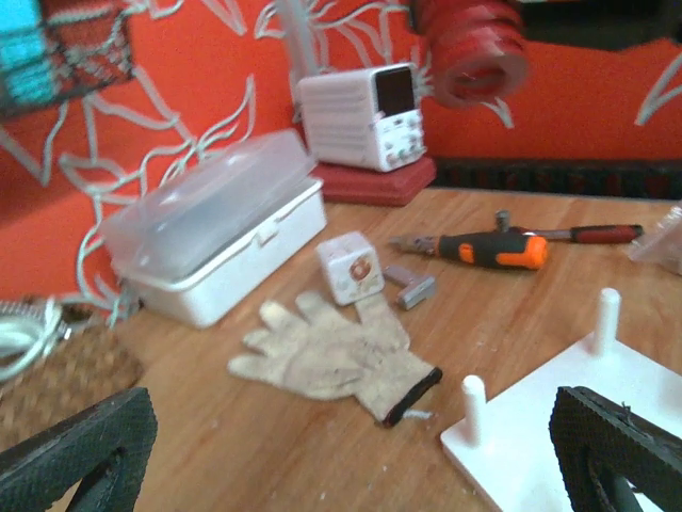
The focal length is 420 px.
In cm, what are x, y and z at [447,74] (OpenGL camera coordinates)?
(2.8, 5.4, -11.8)

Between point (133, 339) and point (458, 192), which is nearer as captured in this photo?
point (133, 339)

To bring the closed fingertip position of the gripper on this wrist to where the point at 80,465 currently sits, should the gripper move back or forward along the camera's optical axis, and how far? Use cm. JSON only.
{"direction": "back", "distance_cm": 2.4}

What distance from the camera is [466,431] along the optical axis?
285 millimetres

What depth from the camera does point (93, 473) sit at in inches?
3.22

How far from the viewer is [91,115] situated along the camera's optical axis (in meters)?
0.52

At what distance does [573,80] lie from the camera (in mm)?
546

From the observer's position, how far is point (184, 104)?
615 mm

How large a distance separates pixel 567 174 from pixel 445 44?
549 mm

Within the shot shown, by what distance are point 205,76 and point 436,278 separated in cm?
47.0

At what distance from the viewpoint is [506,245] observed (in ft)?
1.40

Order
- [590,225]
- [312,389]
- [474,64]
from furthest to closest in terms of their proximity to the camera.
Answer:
[590,225] > [312,389] > [474,64]

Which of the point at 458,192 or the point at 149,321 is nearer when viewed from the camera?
the point at 149,321

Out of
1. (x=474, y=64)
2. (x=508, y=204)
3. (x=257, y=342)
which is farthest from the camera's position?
(x=508, y=204)

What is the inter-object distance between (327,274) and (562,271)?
0.24 m

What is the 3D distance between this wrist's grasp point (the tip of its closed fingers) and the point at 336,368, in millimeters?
287

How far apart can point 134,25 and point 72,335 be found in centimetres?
41.8

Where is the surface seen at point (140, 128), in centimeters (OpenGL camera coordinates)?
(-28.9, 18.4, -57.2)

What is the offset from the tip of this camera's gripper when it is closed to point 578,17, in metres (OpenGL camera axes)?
(0.074, 0.113, -0.038)

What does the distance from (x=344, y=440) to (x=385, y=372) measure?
0.07 m

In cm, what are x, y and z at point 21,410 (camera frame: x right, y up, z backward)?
(-26.7, -12.2, -33.5)

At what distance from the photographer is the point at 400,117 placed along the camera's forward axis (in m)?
0.62

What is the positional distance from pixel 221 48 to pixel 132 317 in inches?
16.78

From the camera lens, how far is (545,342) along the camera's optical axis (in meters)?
0.35

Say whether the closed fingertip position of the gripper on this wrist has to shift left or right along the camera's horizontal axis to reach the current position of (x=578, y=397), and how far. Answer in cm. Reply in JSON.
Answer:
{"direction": "right", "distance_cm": 4.6}

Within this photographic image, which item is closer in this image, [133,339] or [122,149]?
[133,339]

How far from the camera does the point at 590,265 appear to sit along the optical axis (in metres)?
0.42
